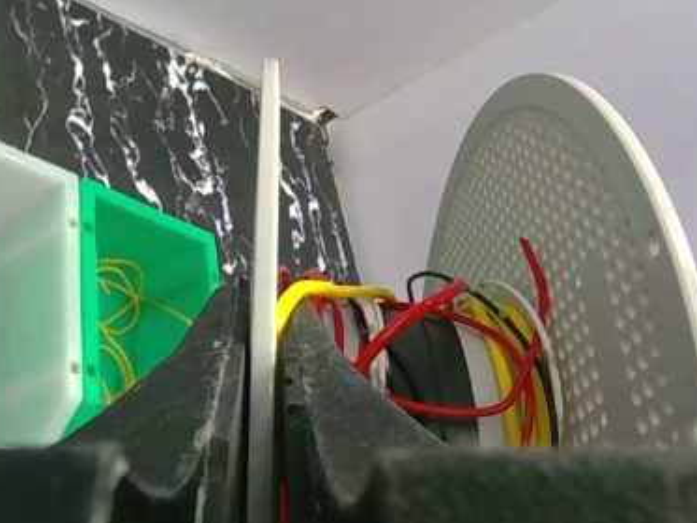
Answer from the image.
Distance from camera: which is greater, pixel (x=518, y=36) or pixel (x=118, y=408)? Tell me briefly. Of the two, pixel (x=518, y=36) and pixel (x=118, y=408), the farther is pixel (x=518, y=36).
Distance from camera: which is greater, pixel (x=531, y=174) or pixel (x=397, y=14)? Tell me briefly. Of the two, pixel (x=531, y=174) and pixel (x=397, y=14), the farther is pixel (x=397, y=14).
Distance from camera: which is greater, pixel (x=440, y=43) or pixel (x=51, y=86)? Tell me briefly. Of the two, pixel (x=440, y=43) and pixel (x=51, y=86), the farther is pixel (x=440, y=43).
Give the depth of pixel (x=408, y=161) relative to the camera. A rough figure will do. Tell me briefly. Pixel (x=408, y=161) appears at a camera distance of 969mm.
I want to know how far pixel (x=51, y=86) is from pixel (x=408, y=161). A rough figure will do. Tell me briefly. A string stretched from pixel (x=51, y=86) to pixel (x=408, y=161) would measure 475mm.
